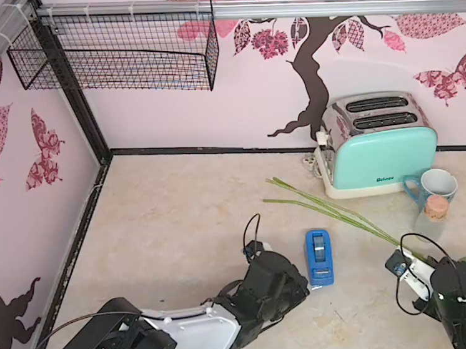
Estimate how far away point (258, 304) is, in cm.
71.4
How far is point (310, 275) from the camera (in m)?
0.97
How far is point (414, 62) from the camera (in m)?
1.09
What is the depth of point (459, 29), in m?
1.02
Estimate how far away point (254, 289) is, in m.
0.72
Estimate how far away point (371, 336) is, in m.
0.91
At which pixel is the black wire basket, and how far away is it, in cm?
(100, 43), 96.3 cm
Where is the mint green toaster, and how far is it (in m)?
(368, 142), 1.004 m
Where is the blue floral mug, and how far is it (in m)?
(440, 181), 1.058 m
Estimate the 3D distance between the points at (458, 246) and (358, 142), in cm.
33.4
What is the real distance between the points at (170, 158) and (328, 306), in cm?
60.4
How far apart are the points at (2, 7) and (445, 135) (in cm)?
103.3
